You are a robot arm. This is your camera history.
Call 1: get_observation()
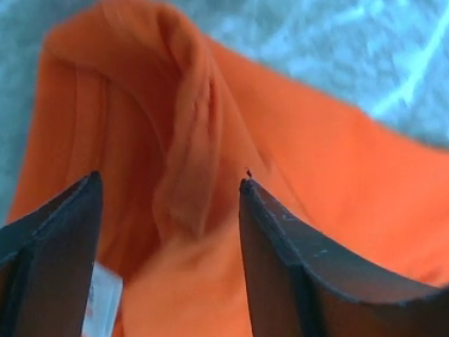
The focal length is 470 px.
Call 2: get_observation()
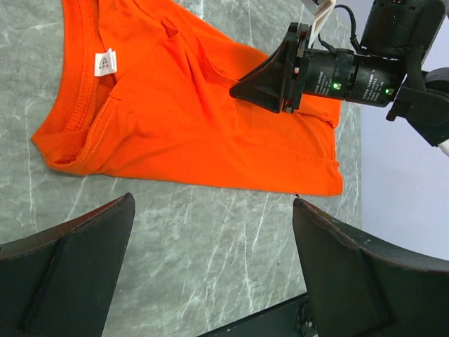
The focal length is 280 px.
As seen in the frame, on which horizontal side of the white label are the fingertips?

right

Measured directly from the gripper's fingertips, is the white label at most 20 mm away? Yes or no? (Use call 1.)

no

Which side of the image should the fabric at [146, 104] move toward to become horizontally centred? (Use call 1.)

right

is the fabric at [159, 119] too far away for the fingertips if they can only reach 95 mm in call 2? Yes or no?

yes

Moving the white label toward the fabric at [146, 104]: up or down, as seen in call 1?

up

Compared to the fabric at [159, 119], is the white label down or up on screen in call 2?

up

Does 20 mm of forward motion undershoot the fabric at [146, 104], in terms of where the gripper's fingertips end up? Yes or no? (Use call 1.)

yes

